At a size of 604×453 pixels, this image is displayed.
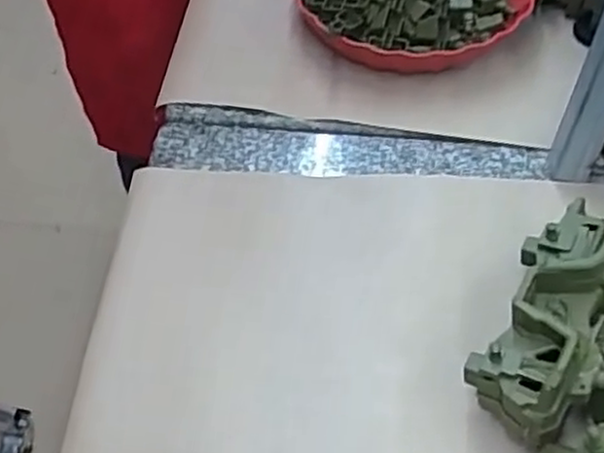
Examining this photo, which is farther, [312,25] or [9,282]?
[9,282]

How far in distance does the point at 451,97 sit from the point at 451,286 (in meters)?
0.248

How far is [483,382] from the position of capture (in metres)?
0.503

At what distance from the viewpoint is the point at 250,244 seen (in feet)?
2.121

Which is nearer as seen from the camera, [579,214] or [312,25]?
[579,214]

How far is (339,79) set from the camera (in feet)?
2.476

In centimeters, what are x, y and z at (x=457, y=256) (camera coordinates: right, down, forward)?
(12.4, 2.3, 60.3)

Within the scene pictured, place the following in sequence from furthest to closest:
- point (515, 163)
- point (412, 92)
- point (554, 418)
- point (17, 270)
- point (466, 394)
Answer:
1. point (17, 270)
2. point (412, 92)
3. point (515, 163)
4. point (466, 394)
5. point (554, 418)

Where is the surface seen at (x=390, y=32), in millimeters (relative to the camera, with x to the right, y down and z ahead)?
(83, -182, 699)

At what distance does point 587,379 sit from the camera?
1.620 ft

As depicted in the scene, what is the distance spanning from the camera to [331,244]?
63.1cm

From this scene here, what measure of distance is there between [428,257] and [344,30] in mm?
233

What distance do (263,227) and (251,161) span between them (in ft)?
0.215

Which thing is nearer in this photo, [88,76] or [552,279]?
[552,279]

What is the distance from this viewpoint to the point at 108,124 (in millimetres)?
987

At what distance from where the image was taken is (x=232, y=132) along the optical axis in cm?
69.6

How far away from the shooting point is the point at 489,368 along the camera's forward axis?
49.2cm

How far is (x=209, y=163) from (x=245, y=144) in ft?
0.133

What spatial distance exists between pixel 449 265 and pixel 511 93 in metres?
0.252

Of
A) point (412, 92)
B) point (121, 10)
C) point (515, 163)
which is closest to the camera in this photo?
point (515, 163)

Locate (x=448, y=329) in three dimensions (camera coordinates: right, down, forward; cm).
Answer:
(11.2, 7.8, 58.1)

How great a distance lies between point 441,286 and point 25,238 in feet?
4.001

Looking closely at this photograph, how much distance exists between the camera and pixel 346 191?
0.651 metres
